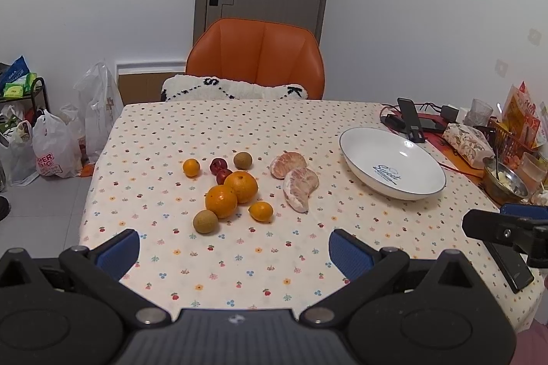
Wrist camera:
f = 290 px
<question>Is more or less of the white plate at [390, 164] found on the photo's right half than on its left half?</question>
<answer>More.</answer>
<question>Dragging the white plate at [390, 164] to the left in the image: away from the centre or toward the centre?</question>
<answer>Toward the centre.</answer>
